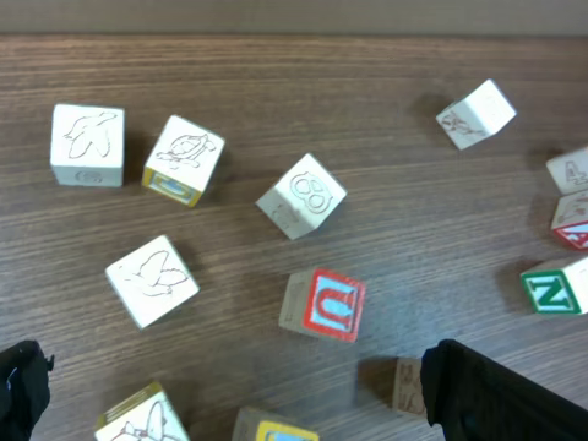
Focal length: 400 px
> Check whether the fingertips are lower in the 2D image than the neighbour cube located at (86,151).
yes
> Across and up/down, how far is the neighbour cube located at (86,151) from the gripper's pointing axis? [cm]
6.9 cm left, then 2.2 cm up
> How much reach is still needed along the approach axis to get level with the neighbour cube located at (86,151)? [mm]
103 mm
